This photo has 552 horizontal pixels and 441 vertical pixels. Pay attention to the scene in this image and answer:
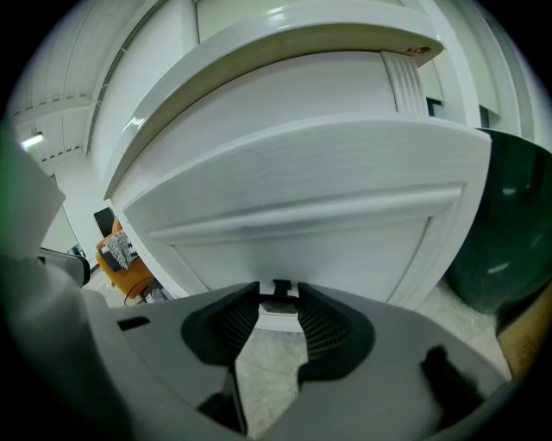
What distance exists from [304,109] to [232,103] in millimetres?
87

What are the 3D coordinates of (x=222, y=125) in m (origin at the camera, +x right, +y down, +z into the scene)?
(-0.072, -0.123, 0.139)

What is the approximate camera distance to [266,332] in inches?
18.94

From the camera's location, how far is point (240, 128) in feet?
0.45

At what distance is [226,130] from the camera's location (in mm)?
141

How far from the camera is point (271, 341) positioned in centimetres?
44.0

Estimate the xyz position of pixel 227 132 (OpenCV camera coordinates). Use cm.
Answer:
(-6.5, -11.4, 14.2)

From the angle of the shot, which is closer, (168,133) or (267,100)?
(267,100)

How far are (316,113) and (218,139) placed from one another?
0.411 feet

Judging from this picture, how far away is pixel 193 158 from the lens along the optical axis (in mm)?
169

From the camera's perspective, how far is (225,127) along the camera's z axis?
0.458 ft

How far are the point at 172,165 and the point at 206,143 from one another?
0.303 ft

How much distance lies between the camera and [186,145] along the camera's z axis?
16.0cm

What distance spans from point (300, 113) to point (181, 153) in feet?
0.62

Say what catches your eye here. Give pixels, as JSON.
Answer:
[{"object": "dark green tub", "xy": [504, 232]}]

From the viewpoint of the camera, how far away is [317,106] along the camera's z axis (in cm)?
10.9
